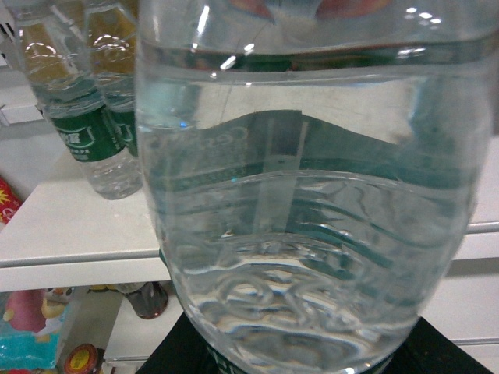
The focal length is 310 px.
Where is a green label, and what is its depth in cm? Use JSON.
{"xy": [87, 134], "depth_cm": 31.9}
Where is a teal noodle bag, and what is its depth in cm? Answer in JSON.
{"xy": [33, 317], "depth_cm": 50.5}
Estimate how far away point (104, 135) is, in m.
0.330
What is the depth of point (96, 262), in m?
0.319
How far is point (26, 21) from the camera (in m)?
0.267
